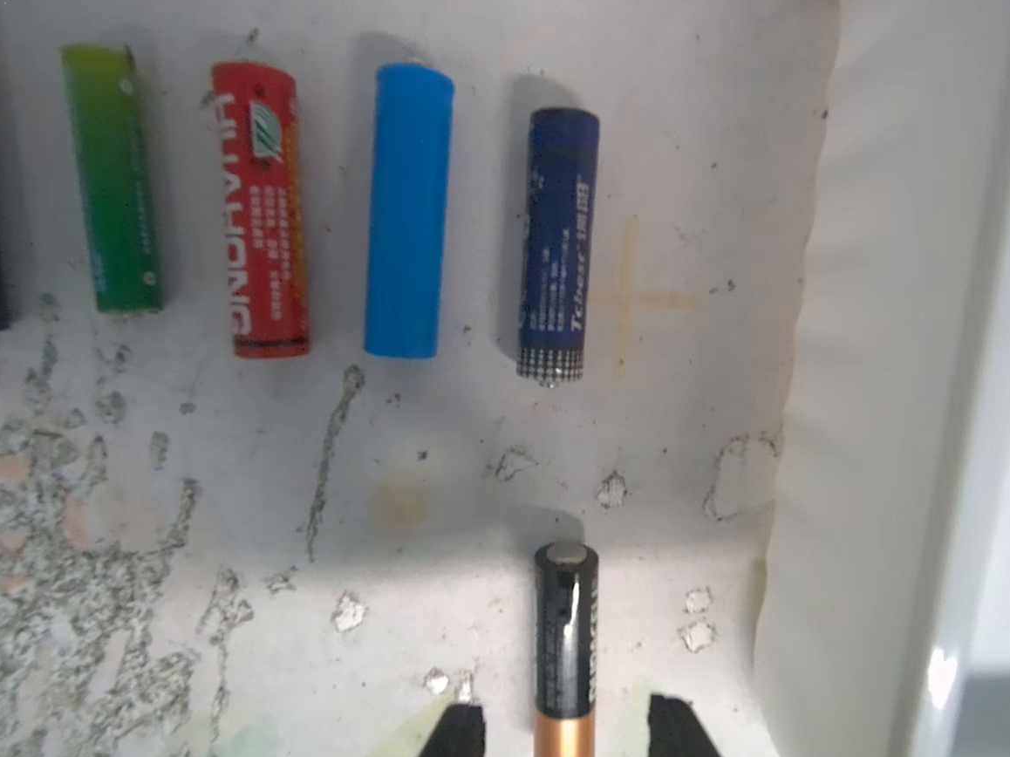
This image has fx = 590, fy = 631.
Determine whether the dark battery at <563, 141> is narrower than 1.1 inches. (Y/N) Y
